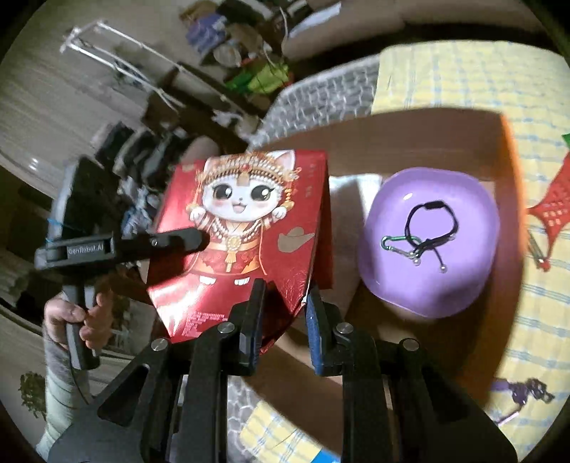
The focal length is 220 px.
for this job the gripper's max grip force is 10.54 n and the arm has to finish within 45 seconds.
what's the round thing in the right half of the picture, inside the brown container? it's a shallow purple bowl or dish.
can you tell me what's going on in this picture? a black gripper is over an open brown box holding a purple dish with a dark bracelet-like item, next to a red item with a cartoon cat on it, while someone's hand holds a black handled device on the left.
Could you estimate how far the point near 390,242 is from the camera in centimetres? 18.6 centimeters
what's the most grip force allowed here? the max grip force is 10.54 n.
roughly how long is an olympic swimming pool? 50 metres
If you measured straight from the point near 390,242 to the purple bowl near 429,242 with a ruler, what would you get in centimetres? 3.9 centimeters
